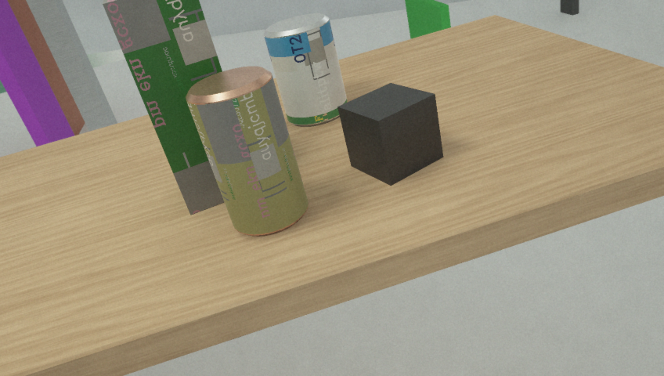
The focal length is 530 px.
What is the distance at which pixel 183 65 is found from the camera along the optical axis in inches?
17.02

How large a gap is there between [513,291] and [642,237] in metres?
0.36

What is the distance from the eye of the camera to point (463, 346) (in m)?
1.14

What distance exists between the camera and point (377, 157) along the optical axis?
45.0 cm

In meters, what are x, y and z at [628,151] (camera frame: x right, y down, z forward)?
(0.232, -0.029, 0.417)

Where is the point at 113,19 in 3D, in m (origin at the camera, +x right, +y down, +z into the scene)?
(-0.164, -0.127, 0.401)

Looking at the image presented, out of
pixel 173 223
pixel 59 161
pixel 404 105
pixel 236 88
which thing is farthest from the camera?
pixel 59 161

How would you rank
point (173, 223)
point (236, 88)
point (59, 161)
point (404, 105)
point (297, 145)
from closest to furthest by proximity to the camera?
point (236, 88) < point (404, 105) < point (173, 223) < point (297, 145) < point (59, 161)

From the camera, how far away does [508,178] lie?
0.42 metres

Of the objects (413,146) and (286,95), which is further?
(286,95)

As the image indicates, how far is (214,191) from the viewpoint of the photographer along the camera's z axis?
48.5 centimetres

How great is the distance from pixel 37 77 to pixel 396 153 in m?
2.41

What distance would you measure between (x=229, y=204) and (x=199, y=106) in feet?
0.27

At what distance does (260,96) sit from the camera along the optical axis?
1.240 ft

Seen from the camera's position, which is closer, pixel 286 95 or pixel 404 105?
pixel 404 105

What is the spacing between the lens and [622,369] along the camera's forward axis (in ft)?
3.33

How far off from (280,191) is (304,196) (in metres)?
0.03

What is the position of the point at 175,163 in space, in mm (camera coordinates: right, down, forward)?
(-136, -21, 461)

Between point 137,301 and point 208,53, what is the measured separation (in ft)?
0.66

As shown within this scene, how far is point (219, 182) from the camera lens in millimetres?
413

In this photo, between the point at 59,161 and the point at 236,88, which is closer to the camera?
the point at 236,88

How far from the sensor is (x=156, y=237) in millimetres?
465
